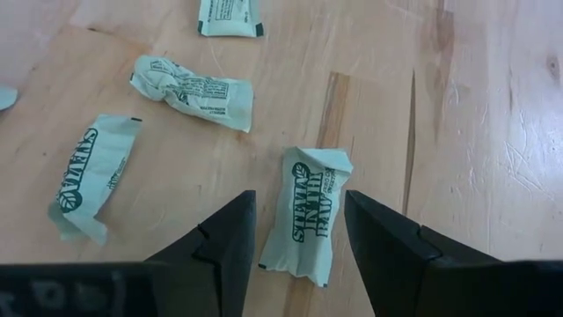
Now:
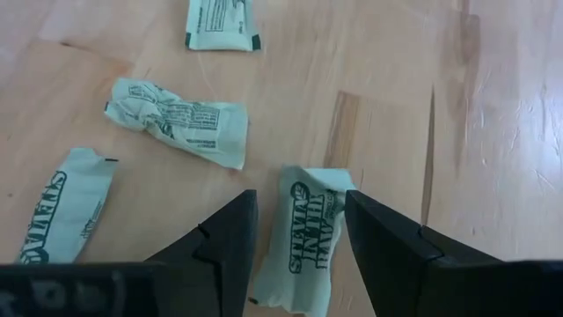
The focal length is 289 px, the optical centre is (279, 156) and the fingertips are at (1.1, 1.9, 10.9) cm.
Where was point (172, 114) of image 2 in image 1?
[187, 85]
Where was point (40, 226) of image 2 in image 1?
[75, 173]
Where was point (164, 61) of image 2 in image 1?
[179, 44]
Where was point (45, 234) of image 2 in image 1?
[79, 180]
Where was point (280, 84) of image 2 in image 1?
[280, 65]
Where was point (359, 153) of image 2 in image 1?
[350, 123]
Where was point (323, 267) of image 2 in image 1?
[323, 235]
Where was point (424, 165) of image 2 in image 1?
[407, 134]
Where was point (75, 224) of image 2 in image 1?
[103, 175]
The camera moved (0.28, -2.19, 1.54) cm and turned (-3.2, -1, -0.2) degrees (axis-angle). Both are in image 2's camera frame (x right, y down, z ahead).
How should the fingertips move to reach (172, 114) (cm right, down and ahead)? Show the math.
In image 1: (187, 85)
Lens distortion: small
Without the rotation = (187, 85) rotated by (3.2, 1, 0.2) degrees = (191, 68)
Shift in y = 68 - 114 = -46 px
Pixels from centre = 68 - 156 = -88 px
Depth = (focal length * move down - pixels from centre * move ahead) / shift = (289 * (-2.19) - (-88) * 1.54) / (-46) = (-632.91 - (-135.52)) / (-46) = -497.39 / (-46) = 10.8 cm
Right of the camera = (x - centre x) * depth / focal length = (172 - 279) * 10.8 / 289 = -4.0 cm
Down from the camera = (y - centre y) * depth / focal length = (114 - 156) * 10.8 / 289 = -1.6 cm
From the fingertips = (right, down, depth) - fingertips = (-4.0, -1.6, 10.8) - (1.1, 1.9, 10.9) = (-5.1, -3.5, -0.1) cm
Between the fingers? no
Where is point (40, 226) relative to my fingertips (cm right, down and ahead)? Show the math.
In image 1: (75, 173)
Lens distortion: small
Without the rotation = (75, 173) rotated by (3.2, 1, 0.2) degrees = (83, 156)
Shift in y = 156 - 226 = -70 px
Pixels from centre = 156 - 156 = 0 px
Depth = (focal length * move down - pixels from centre * move ahead) / shift = (289 * (-2.19) - 0 * 1.54) / (-70) = (-632.91 - 0) / (-70) = -632.91 / (-70) = 9.0 cm
Right of the camera = (x - centre x) * depth / focal length = (40 - 279) * 9.0 / 289 = -7.4 cm
Down from the camera = (y - centre y) * depth / focal length = (226 - 156) * 9.0 / 289 = 2.2 cm
From the fingertips = (right, down, depth) - fingertips = (-7.4, 2.2, 9.0) - (1.1, 1.9, 10.9) = (-8.5, 0.3, -1.9) cm
Between the fingers? no
